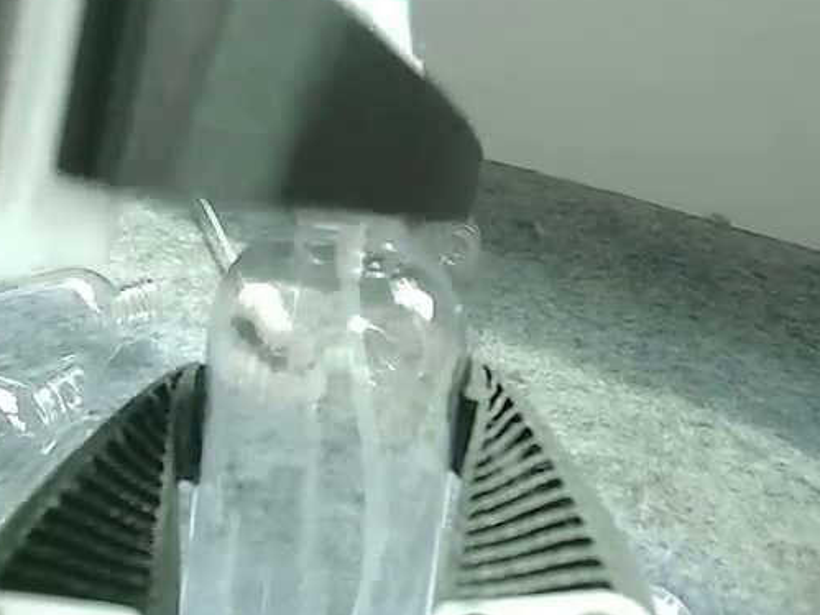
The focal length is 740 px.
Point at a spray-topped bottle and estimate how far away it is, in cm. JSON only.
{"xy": [337, 337], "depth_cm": 11.0}
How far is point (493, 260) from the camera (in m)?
0.380
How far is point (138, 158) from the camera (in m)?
0.069
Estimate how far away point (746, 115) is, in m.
0.399
